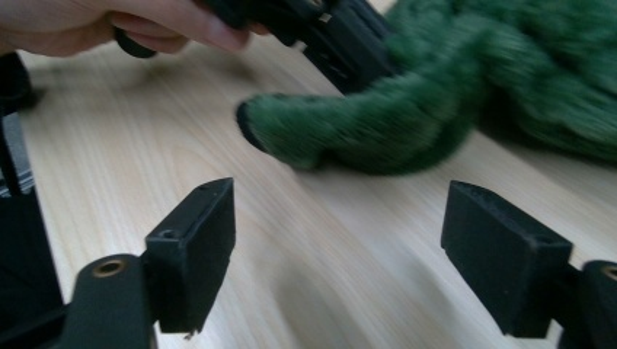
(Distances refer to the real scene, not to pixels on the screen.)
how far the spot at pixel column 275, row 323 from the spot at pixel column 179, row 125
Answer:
~119mm
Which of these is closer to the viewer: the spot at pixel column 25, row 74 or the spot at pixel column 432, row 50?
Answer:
the spot at pixel column 432, row 50
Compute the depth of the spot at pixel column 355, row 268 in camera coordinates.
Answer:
~120mm
